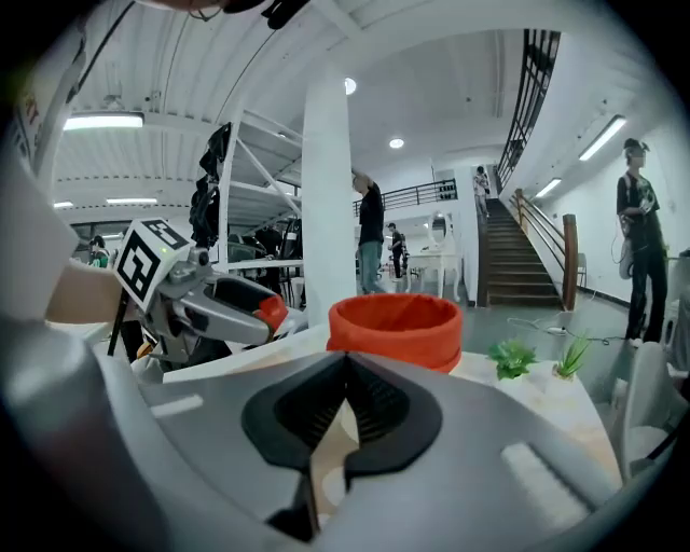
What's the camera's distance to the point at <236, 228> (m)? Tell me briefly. 1.56 m.
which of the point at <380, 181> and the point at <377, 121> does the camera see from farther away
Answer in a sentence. The point at <380, 181> is farther.
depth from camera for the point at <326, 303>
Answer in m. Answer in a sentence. The camera is 0.92 m from the point at <326, 303>.
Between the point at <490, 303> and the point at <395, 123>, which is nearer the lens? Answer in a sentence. The point at <490, 303> is in front.
